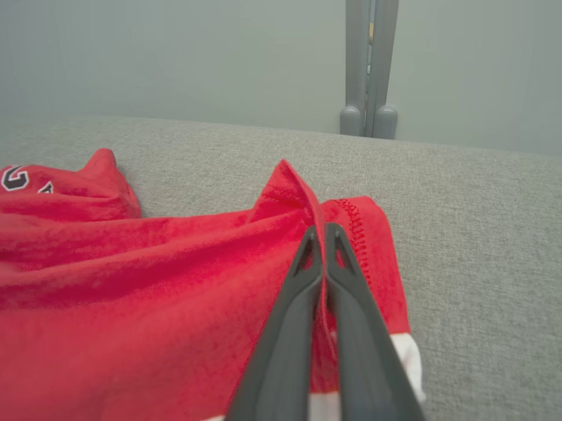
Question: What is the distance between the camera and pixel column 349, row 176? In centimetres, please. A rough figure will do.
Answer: Its depth is about 20 cm.

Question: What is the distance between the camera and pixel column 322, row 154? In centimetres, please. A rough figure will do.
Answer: Its depth is about 23 cm.

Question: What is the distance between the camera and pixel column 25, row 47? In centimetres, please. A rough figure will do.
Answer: Its depth is about 63 cm.

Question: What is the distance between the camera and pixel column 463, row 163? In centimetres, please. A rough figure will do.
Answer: Its depth is about 20 cm.

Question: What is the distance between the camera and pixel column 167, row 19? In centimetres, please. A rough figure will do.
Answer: Its depth is about 50 cm.

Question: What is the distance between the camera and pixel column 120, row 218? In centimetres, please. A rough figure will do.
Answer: Its depth is about 17 cm.

